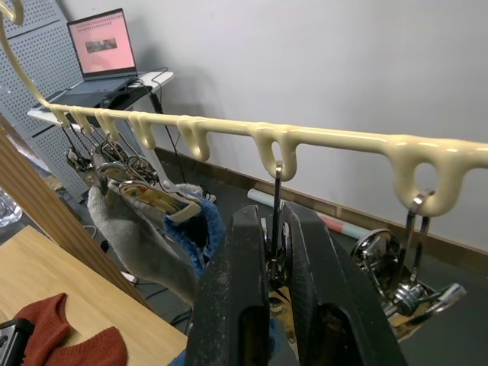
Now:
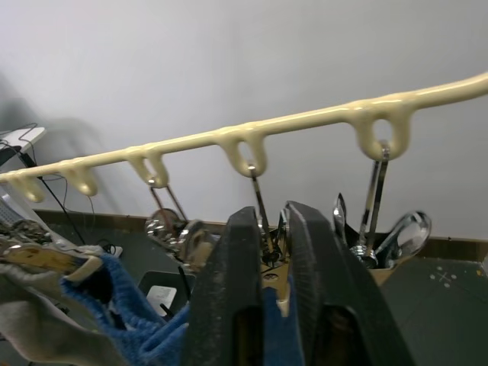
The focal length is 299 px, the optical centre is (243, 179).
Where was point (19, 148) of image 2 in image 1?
[150, 88]
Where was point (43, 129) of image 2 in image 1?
[172, 74]
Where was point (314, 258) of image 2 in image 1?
on the gripper
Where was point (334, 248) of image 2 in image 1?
on the gripper
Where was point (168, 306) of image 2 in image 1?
hidden
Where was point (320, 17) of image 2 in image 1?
out of view
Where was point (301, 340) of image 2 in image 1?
on the gripper
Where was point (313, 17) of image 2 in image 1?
out of view
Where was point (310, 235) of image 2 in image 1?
on the gripper
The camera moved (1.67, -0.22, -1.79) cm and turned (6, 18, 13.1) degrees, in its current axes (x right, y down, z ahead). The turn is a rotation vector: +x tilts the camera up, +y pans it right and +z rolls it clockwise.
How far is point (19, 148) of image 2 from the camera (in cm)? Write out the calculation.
Same point in image 1: (150, 88)
Lens distortion: small
With the camera's turn undone = (150, 88) rotated by (-6, -18, -13.1) degrees = (17, 147)
Parallax in x = 17 - 19 = -2 px, too small to triangulate
Depth by eye ≈ 87.4 cm
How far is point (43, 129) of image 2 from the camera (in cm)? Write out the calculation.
Same point in image 1: (172, 74)
Lens distortion: small
With the camera's turn undone = (172, 74) rotated by (-6, -18, -13.1) degrees = (43, 128)
Parallax in y = 128 - 129 = -1 px, too small to triangulate
Depth by eye ≈ 93.2 cm
